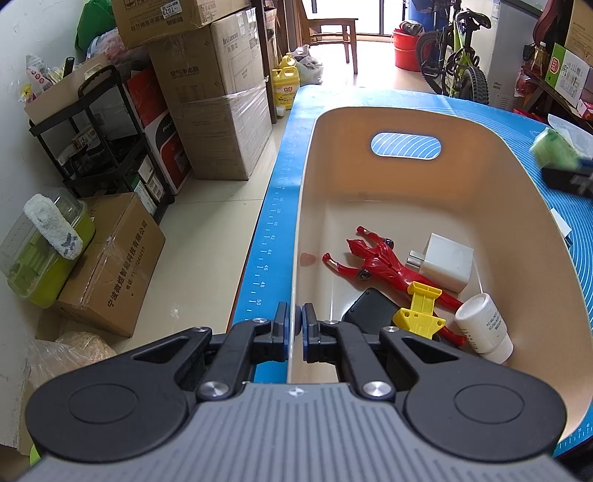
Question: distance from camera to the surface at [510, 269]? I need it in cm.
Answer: 20.5 cm.

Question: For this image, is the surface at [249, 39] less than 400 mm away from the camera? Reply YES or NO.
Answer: NO

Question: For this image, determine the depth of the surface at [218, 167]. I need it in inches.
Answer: It's about 40.5 in away.

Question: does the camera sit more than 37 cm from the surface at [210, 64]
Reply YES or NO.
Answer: YES

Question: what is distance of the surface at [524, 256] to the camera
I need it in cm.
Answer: About 18.2 cm.

